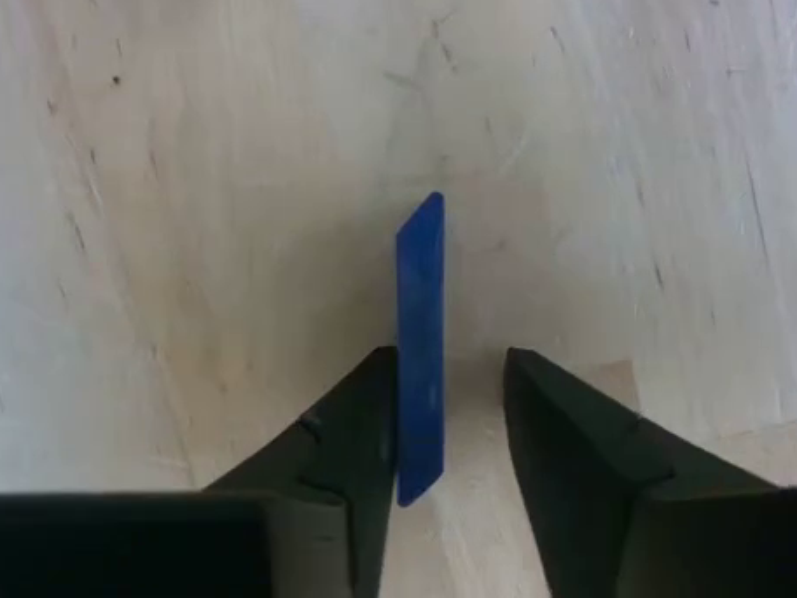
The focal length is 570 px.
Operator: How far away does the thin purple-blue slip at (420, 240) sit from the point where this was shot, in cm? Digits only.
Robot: 8.7
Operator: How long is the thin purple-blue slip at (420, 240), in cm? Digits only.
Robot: 4.6
